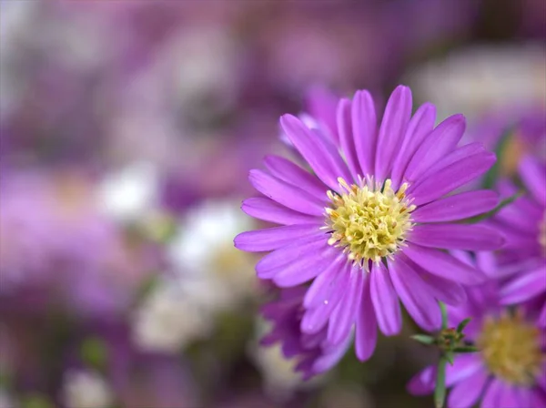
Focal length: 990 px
Find the distance between the green leaf at (494, 209) and the camera.
[A] 8 in
[B] 14 in
[C] 2 in
[D] 4 in
-> D
If I'm looking through this camera, how far away is the daisy-like flower at (371, 217)?
[A] 5 in
[B] 8 in
[C] 3 in
[D] 2 in
-> A
How far does the camera sit from the flower disc florets at (369, 219)?
[A] 10 in
[B] 5 in
-> B
